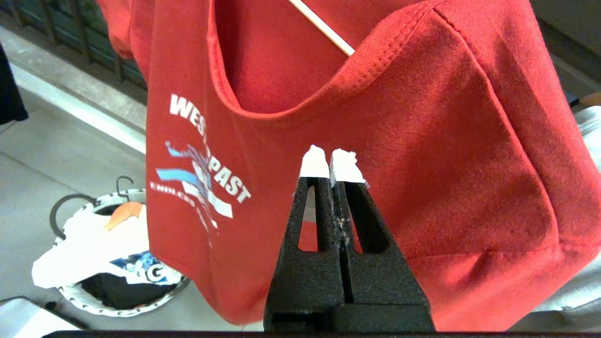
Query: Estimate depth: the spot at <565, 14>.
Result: 54.5 cm
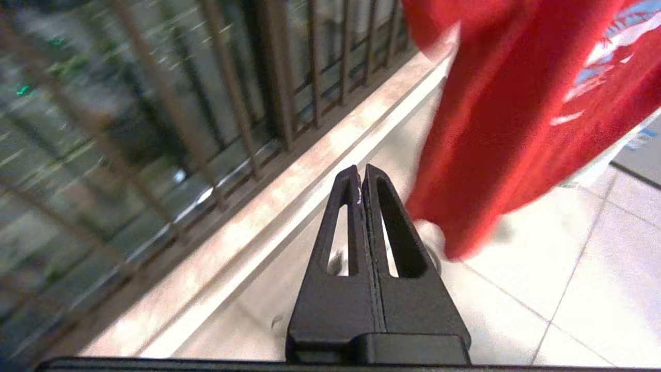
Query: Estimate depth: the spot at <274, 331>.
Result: 103.8 cm
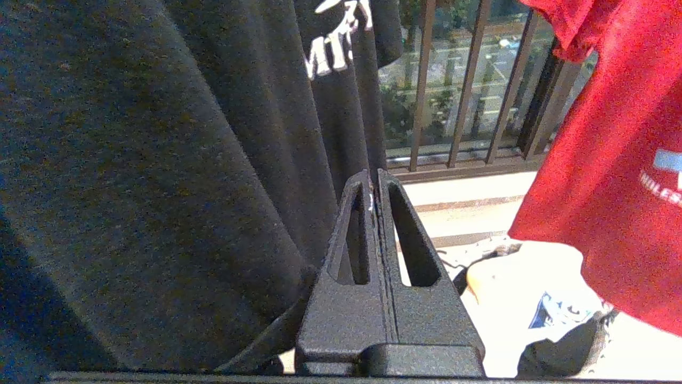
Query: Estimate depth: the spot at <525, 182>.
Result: 111.9 cm
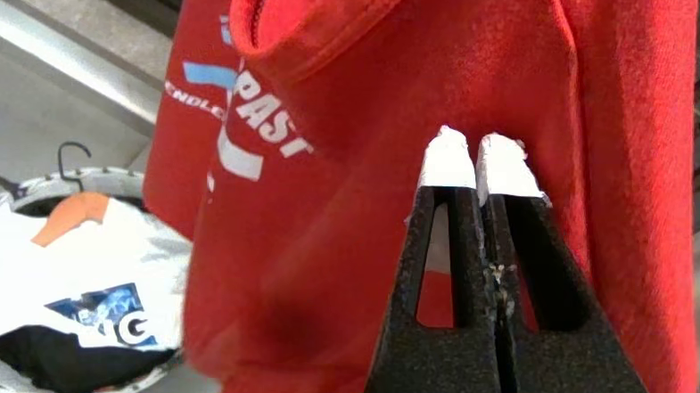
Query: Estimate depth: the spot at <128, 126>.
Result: 141.3 cm
